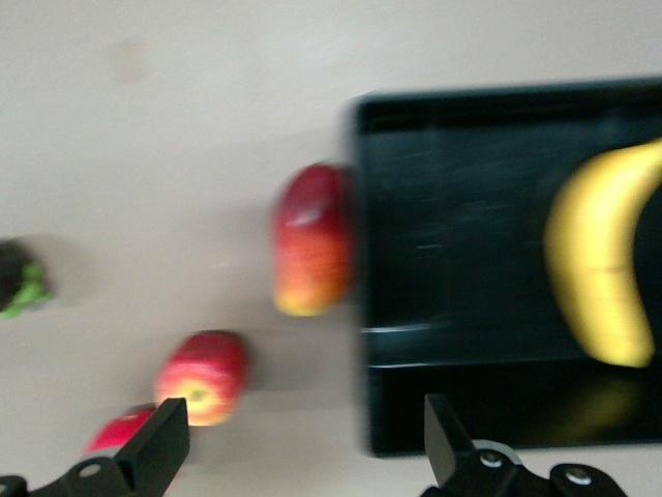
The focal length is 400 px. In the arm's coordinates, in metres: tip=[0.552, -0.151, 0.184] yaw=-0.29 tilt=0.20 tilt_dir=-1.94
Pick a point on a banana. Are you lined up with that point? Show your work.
Banana: at (598, 206)
Going straight down, the gripper lands at: (323, 283)
Gap right in the picture ≈ 0.205 m
Gap up in the picture ≈ 0.052 m
Picture right, in the arm's axes = (cos(yaw), sin(yaw)) = (cos(-0.29), sin(-0.29)) = (0.958, -0.286)
Picture up, in the arm's axes = (-sin(yaw), cos(yaw)) = (0.286, 0.958)
Move = gap right × picture right + gap up × picture up = 0.205 × (0.958, -0.286) + 0.052 × (0.286, 0.958) = (0.211, -0.009) m
Target = tip + move = (0.552, -0.151) + (0.211, -0.009) = (0.763, -0.160) m
Length of the move = √(0.211² + (-0.009)²) = 0.211 m
Lined up (within 0.02 m)? 0.211 ≥ 0.02, so no
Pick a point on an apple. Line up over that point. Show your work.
Apple: at (205, 372)
Going straight down, the gripper lands at: (323, 283)
Gap right in the picture ≈ -0.093 m
Gap up in the picture ≈ -0.072 m
Picture right, in the arm's axes = (cos(yaw), sin(yaw)) = (cos(-0.29), sin(-0.29)) = (0.958, -0.286)
Picture up, in the arm's axes = (-sin(yaw), cos(yaw)) = (0.286, 0.958)
Move = gap right × picture right + gap up × picture up = -0.093 × (0.958, -0.286) + (-0.072) × (0.286, 0.958) = (-0.110, -0.042) m
Target = tip + move = (0.552, -0.151) + (-0.110, -0.042) = (0.442, -0.193) m
Length of the move = √((-0.110)² + (-0.042)²) = 0.118 m
Lined up to begin with (within 0.02 m)? 0.118 ≥ 0.02, so no
